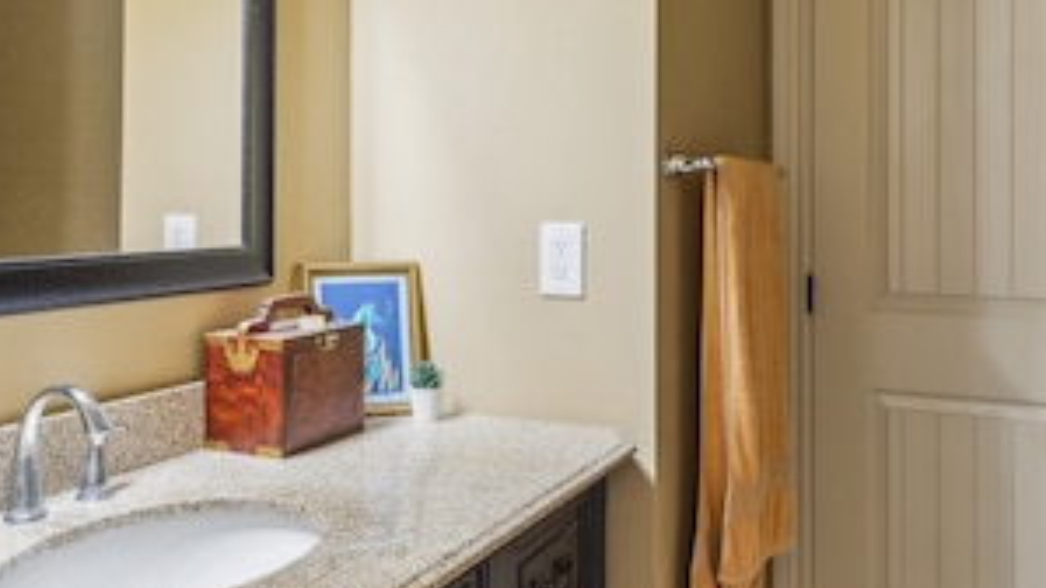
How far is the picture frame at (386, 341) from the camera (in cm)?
184.3
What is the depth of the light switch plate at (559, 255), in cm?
177.3
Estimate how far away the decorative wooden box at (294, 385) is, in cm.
156.5
